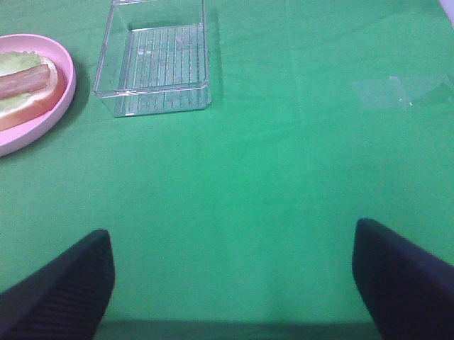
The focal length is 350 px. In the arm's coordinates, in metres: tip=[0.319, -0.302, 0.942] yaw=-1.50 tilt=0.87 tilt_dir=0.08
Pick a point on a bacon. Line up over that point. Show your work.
Bacon: pixel (30, 79)
Going straight down, the gripper lands at: (225, 312)
Error right in the picture: about -0.240 m
Error up in the picture: about 0.272 m
Picture right, in the arm's axes = (cos(yaw), sin(yaw)) = (cos(-1.50), sin(-1.50)) = (0.071, -0.997)
Picture up, in the arm's axes = (-sin(yaw), cos(yaw)) = (0.997, 0.071)
Move = error right * picture right + error up * picture up = -0.240 * (0.071, -0.997) + 0.272 * (0.997, 0.071) = (0.254, 0.259) m
Goal = tip + move = (0.319, -0.302) + (0.254, 0.259) = (0.573, -0.043) m
Length of the move = sqrt(0.254^2 + 0.259^2) = 0.363 m
Lined up before moving (within 0.02 m)? 0.363 >= 0.02, so no
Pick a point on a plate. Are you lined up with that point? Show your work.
Plate: pixel (21, 134)
Going straight down, the gripper lands at: (225, 312)
Error right in the picture: about -0.225 m
Error up in the picture: about 0.185 m
Picture right, in the arm's axes = (cos(yaw), sin(yaw)) = (cos(-1.50), sin(-1.50)) = (0.071, -0.997)
Picture up, in the arm's axes = (-sin(yaw), cos(yaw)) = (0.997, 0.071)
Move = error right * picture right + error up * picture up = -0.225 * (0.071, -0.997) + 0.185 * (0.997, 0.071) = (0.168, 0.237) m
Goal = tip + move = (0.319, -0.302) + (0.168, 0.237) = (0.487, -0.065) m
Length of the move = sqrt(0.168^2 + 0.237^2) = 0.291 m
Lined up (within 0.02 m)? 0.291 >= 0.02, so no
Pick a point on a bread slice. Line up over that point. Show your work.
Bread slice: pixel (41, 100)
Going straight down, the gripper lands at: (225, 312)
Error right in the picture: about -0.223 m
Error up in the picture: about 0.243 m
Picture right, in the arm's axes = (cos(yaw), sin(yaw)) = (cos(-1.50), sin(-1.50)) = (0.071, -0.997)
Picture up, in the arm's axes = (-sin(yaw), cos(yaw)) = (0.997, 0.071)
Move = error right * picture right + error up * picture up = -0.223 * (0.071, -0.997) + 0.243 * (0.997, 0.071) = (0.226, 0.240) m
Goal = tip + move = (0.319, -0.302) + (0.226, 0.240) = (0.545, -0.062) m
Length of the move = sqrt(0.226^2 + 0.240^2) = 0.330 m
Lined up before moving (within 0.02 m)? 0.330 >= 0.02, so no
